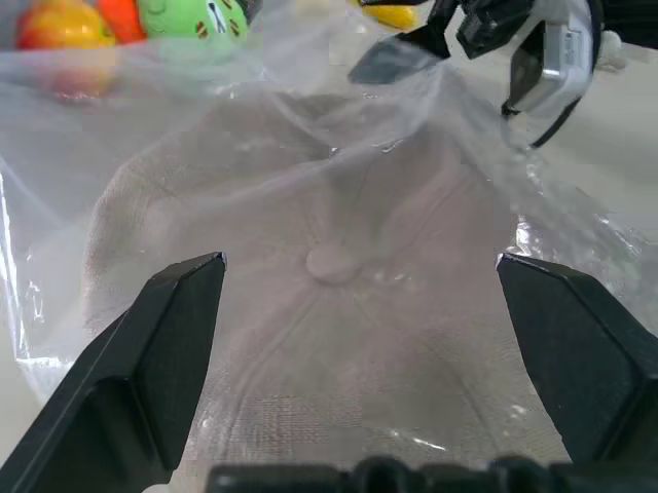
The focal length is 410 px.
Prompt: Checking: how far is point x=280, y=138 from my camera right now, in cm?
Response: Estimated at 21.3cm.

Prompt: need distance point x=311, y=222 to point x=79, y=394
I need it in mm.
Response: Estimated: 129mm.

